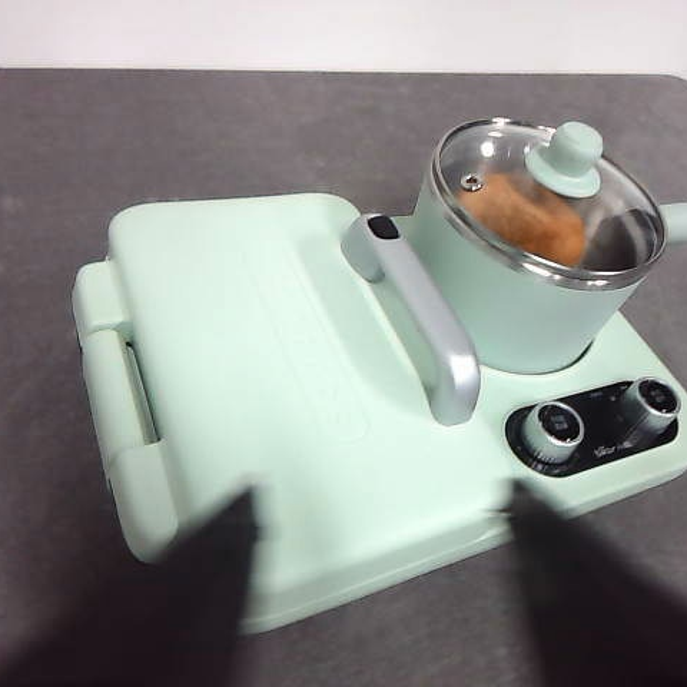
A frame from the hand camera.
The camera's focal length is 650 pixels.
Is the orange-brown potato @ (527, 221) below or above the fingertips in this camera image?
above
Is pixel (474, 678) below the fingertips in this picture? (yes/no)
yes
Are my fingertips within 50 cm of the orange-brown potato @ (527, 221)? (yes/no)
yes
